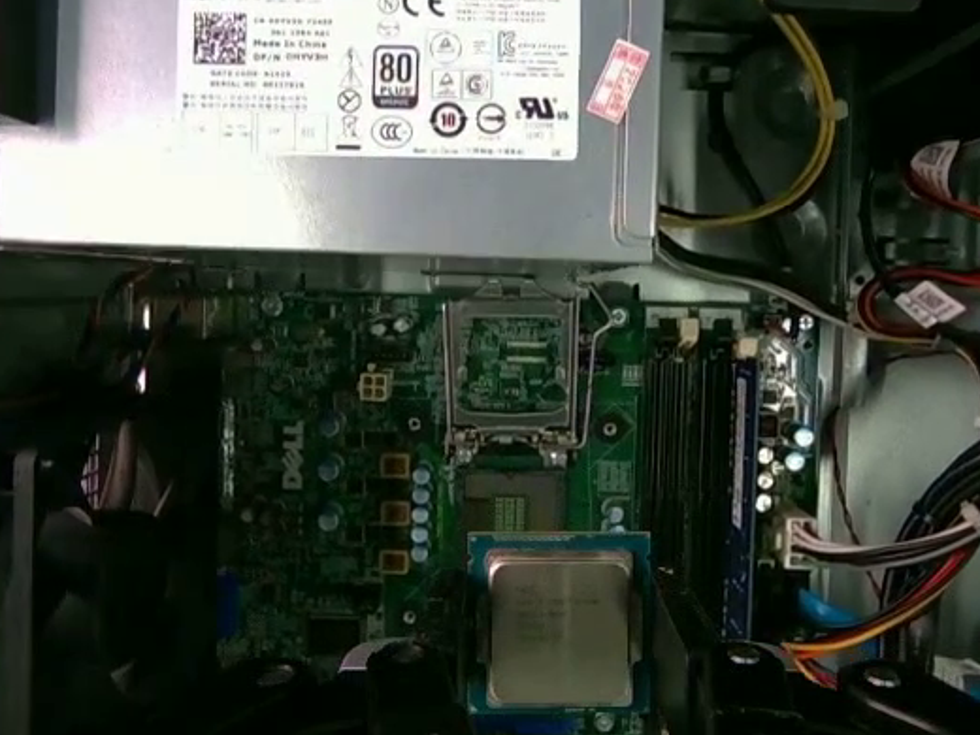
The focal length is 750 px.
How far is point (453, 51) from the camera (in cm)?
14.3
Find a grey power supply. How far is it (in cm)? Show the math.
Pixel: (343, 49)
Endpoints: (58, 35), (657, 54)
Size in pixels = √((657 − 58)² + (54 − 35)²) = 599 px
True size ≈ 11.5 cm
Distance = focal length × true size ÷ size in pixels = 750 × 11.5 ÷ 599 = 14.4 cm
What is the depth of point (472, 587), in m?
0.150
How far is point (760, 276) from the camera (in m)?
0.284
